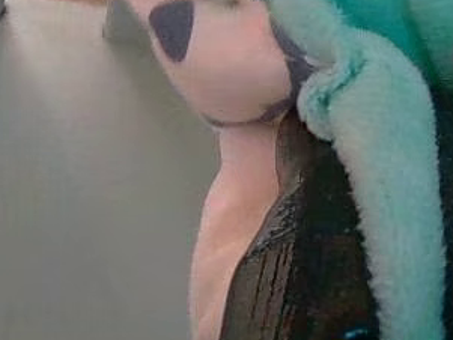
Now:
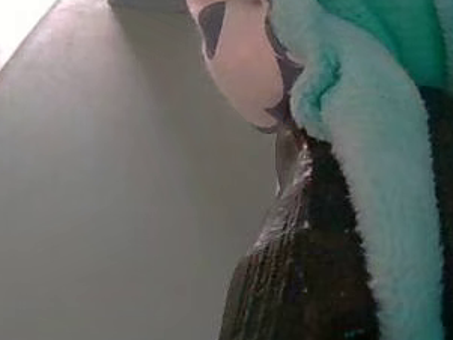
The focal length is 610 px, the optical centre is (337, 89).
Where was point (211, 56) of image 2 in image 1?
moved
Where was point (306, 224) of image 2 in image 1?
on the gripper
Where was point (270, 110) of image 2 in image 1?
on the gripper
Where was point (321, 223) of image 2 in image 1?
on the gripper
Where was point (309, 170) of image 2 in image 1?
on the gripper
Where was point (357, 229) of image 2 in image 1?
on the gripper
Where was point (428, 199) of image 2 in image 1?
on the gripper
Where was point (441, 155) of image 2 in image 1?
on the gripper
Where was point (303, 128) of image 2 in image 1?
on the gripper
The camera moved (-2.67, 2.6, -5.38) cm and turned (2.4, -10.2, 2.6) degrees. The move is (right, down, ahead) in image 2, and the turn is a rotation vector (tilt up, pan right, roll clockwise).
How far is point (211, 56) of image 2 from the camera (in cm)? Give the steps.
In image 1: it moved, so can't triangulate
Depth by eye ≈ 10.8 cm
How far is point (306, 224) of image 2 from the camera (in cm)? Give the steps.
In image 1: it moves with the camera, so can't triangulate
Depth by eye ≈ 6.2 cm
